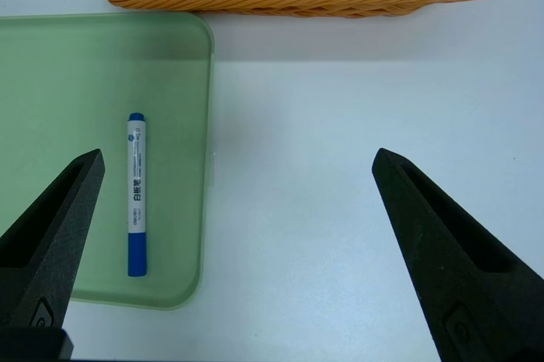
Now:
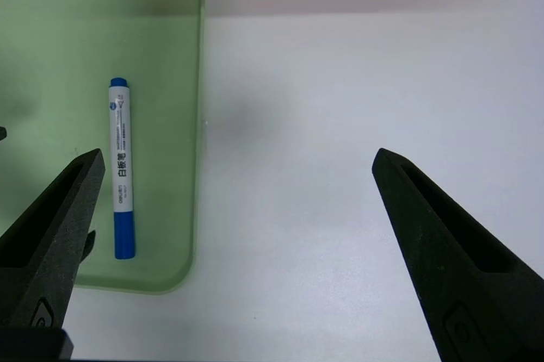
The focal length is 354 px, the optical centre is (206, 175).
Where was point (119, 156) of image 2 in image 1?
[135, 182]
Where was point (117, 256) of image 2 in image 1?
[130, 273]
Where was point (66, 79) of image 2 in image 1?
[89, 114]
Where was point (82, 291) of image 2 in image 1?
[97, 306]
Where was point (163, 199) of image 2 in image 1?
[174, 222]
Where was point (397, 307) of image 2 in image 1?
[389, 325]
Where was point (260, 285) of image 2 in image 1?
[261, 302]
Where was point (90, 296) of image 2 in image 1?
[105, 311]
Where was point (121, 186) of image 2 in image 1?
[136, 209]
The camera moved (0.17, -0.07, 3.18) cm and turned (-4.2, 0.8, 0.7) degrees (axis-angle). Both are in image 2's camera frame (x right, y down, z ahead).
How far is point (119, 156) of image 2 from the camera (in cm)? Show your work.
Match in image 1: (135, 182)
Lens distortion: small
Without the rotation = (135, 182) rotated by (4.2, -0.8, -0.7) degrees = (130, 157)
Shift in x = 130 - 119 = 11 px
Pixels from centre = 130 - 206 = -76 px
Depth = (focal length * move right - pixels from centre * move ahead) / shift = (354 * 0.17 - (-76) * 3.18) / 11 = (60.18 - (-241.68)) / 11 = 301.86 / 11 = 27.4 cm
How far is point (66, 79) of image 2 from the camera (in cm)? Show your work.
Match in image 1: (89, 114)
Lens distortion: small
Without the rotation = (89, 114) rotated by (4.2, -0.8, -0.7) degrees = (81, 88)
Shift in x = 81 - 66 = 15 px
Pixels from centre = 81 - 206 = -125 px
Depth = (focal length * move right - pixels from centre * move ahead) / shift = (354 * 0.17 - (-125) * 3.18) / 15 = (60.18 - (-397.5)) / 15 = 457.68 / 15 = 30.5 cm
